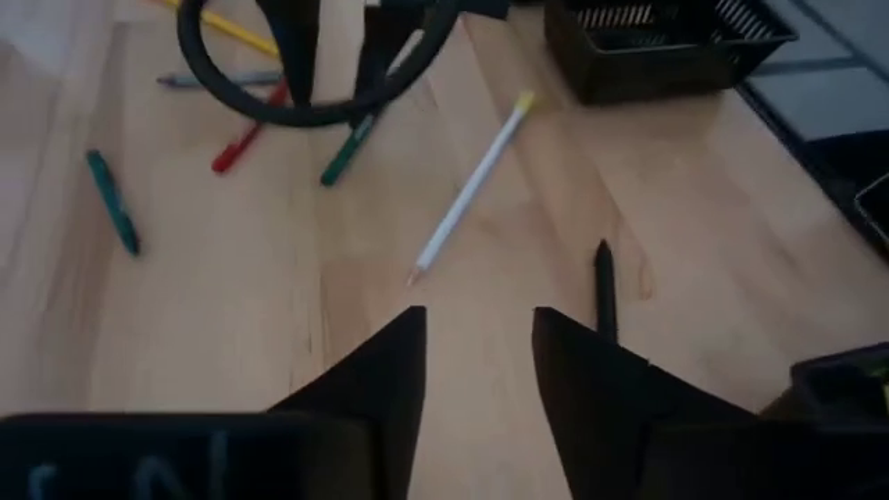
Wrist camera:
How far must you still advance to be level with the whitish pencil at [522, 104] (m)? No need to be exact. about 0.25 meters
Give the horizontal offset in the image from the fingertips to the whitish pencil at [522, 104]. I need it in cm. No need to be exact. 4 centimeters to the right
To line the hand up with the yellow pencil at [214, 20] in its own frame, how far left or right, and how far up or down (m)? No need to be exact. 0.20 meters to the left / 0.11 meters up
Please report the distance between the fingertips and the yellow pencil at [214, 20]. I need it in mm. about 382 millimeters
